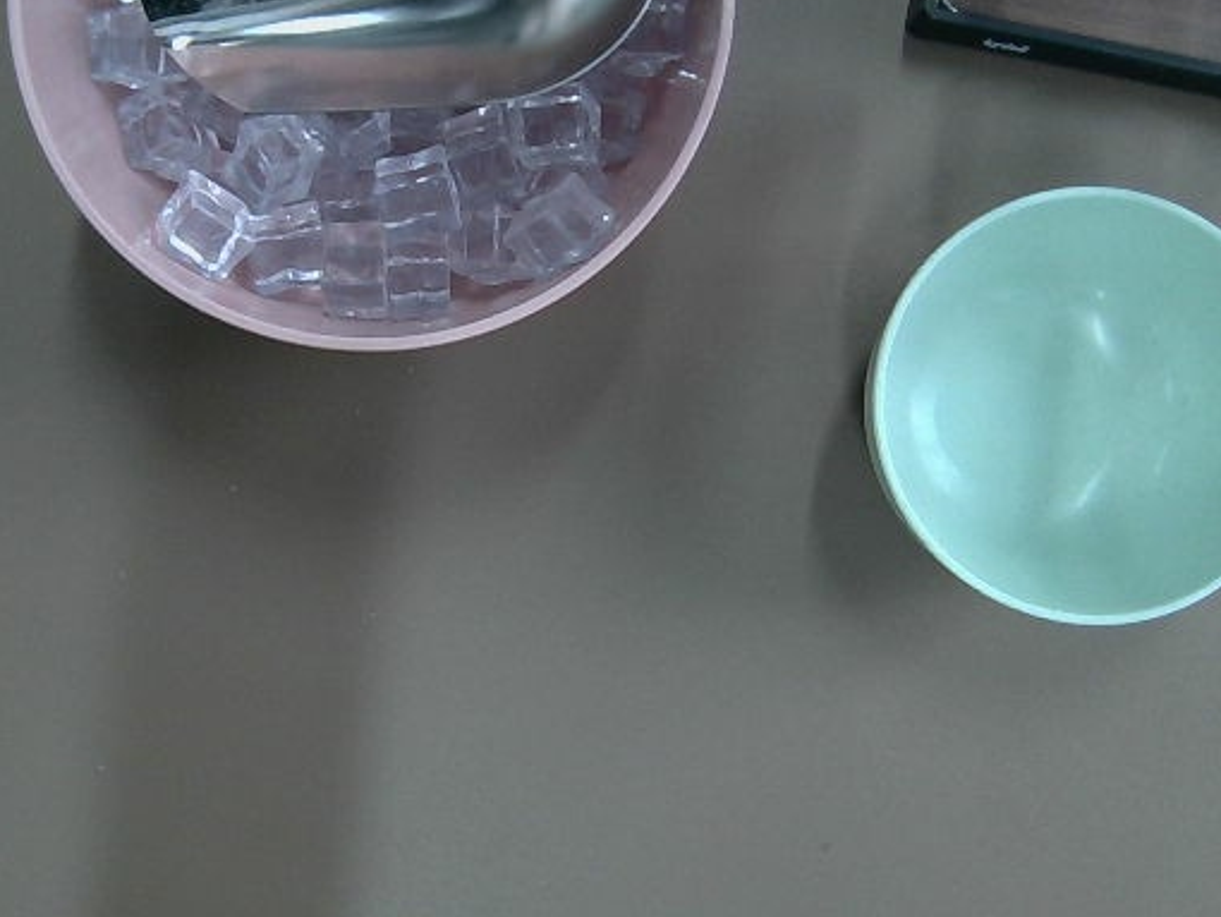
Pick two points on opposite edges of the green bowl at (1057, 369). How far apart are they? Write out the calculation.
Actual size ≈ 13.1 cm
Opposite edges: (1053, 192), (1053, 618)
Size in pixels = 618 - 192 = 426 px
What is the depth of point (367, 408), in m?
0.394
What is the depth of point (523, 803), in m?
0.389
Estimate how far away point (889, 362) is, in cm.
35.6
